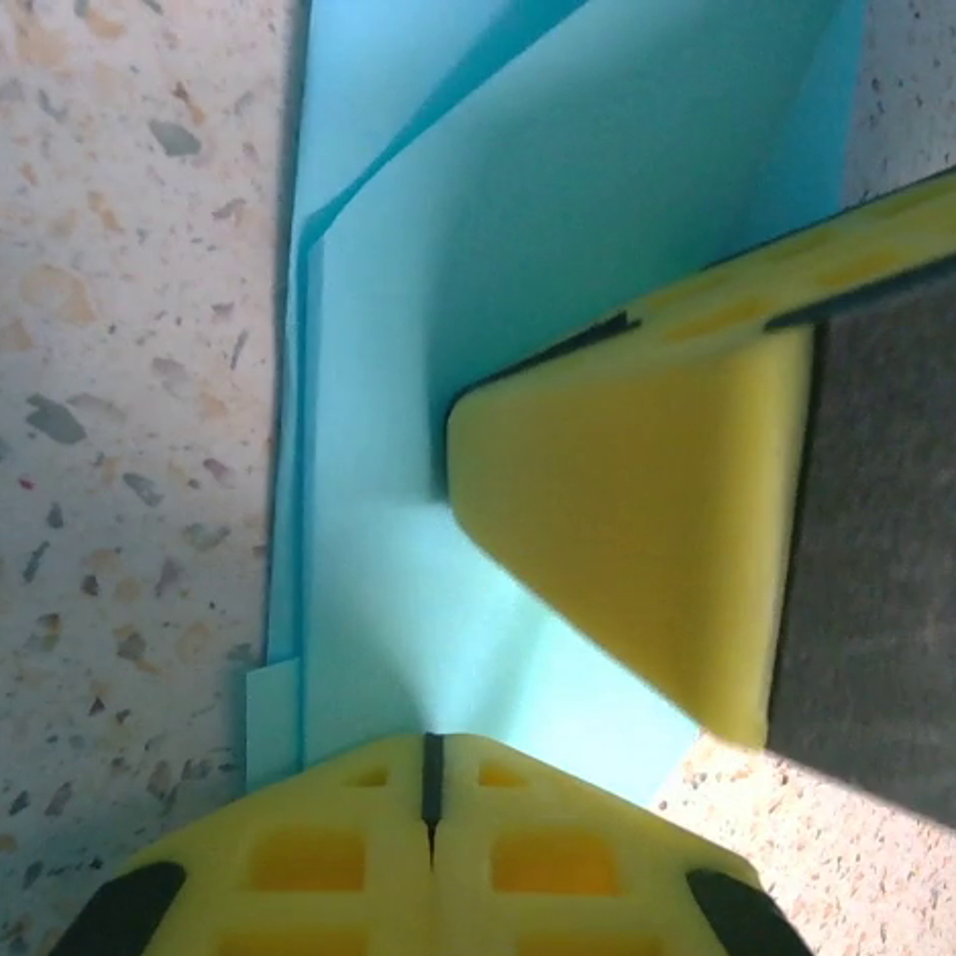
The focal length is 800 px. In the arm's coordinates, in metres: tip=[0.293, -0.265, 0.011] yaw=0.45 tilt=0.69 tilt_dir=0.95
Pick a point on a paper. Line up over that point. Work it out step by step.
Paper: pixel (592, 147)
Where the gripper would land: (419, 769)
Gap right in the picture: about 0.022 m
Gap up in the picture: about 0.074 m
Picture right, in the arm's axes = (cos(yaw), sin(yaw)) = (cos(0.45), sin(0.45)) = (0.900, 0.435)
Picture up, in the arm's axes = (-sin(yaw), cos(yaw)) = (-0.435, 0.900)
Move = gap right * picture right + gap up * picture up = 0.022 * (0.900, 0.435) + 0.074 * (-0.435, 0.900) = (-0.012, 0.076) m
Goal = tip + move = (0.293, -0.265) + (-0.012, 0.076) = (0.281, -0.189) m
Length of the move = sqrt((-0.012)^2 + 0.076^2) = 0.077 m
Already lined up (within 0.02 m)? 0.077 >= 0.02, so no
